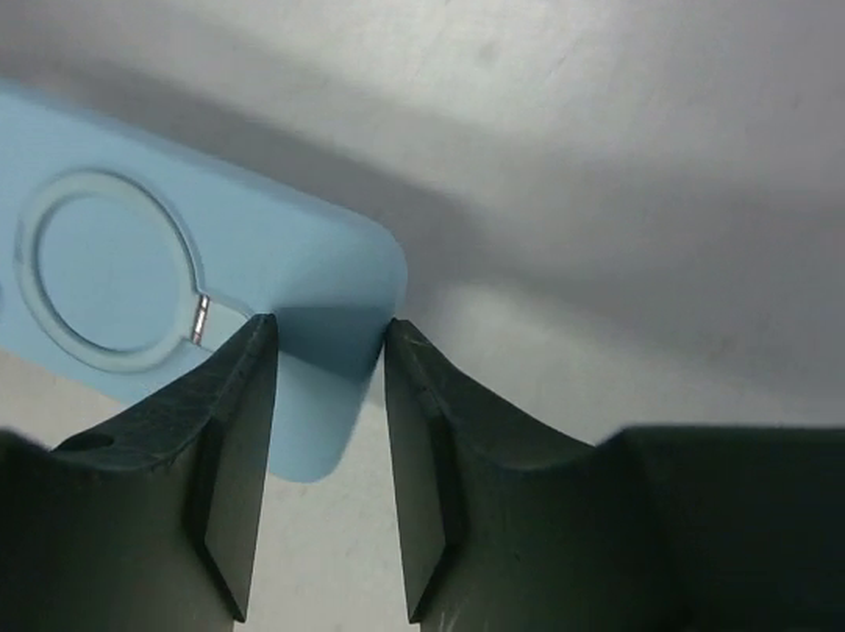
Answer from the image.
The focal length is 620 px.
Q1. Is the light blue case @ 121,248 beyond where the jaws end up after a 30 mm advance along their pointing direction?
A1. nope

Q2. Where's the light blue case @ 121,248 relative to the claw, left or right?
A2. left

